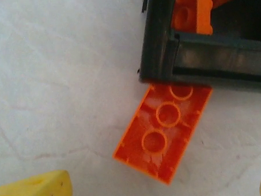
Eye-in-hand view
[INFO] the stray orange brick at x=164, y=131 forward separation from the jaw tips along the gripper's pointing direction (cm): 3
